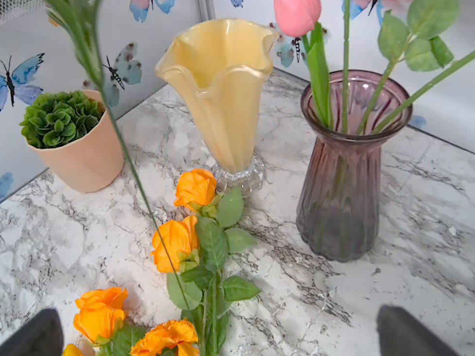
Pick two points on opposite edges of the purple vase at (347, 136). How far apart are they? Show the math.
Physical size ~ 21.7 cm
Opposite edges: (314, 252), (366, 71)
Size in the image = sqrt((366 - 314)**2 + (252 - 71)**2) = 188 px
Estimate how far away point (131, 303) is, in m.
0.435
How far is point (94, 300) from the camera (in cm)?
39.0
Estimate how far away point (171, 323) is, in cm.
35.7
